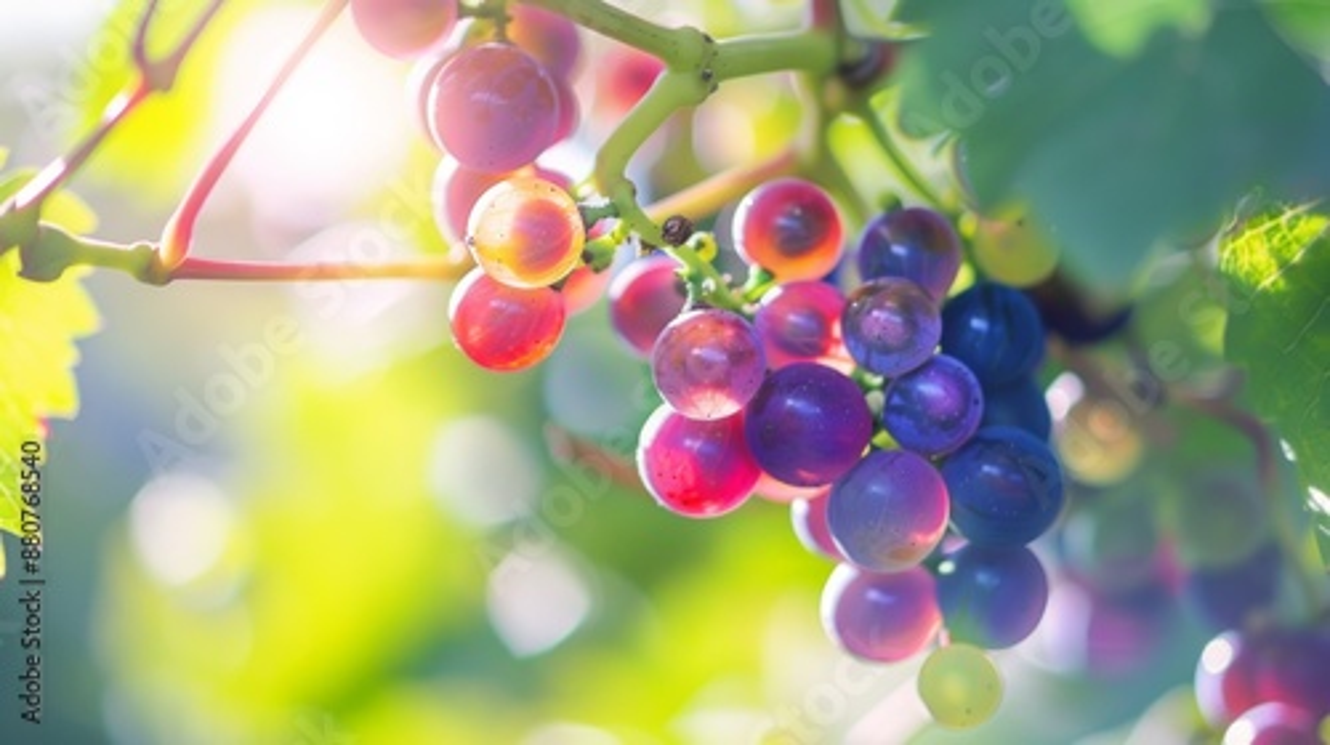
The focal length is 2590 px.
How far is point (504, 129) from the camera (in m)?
0.34
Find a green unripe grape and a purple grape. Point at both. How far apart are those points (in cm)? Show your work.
Green unripe grape: pixel (1014, 251), depth ≈ 39.0 cm
Purple grape: pixel (807, 424), depth ≈ 34.7 cm
Gap in the image plane ≈ 4.2 cm
Depth gap = 39.0 - 34.7 = 4.3 cm
Total distance = √(gap in the image plane² + depth gap²) = √(4.2² + 4.3²) = 6.0 cm
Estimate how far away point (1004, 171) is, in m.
0.36
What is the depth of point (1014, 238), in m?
0.39
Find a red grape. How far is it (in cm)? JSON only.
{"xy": [695, 464], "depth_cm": 35.0}
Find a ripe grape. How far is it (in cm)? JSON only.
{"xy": [493, 107], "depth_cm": 34.3}
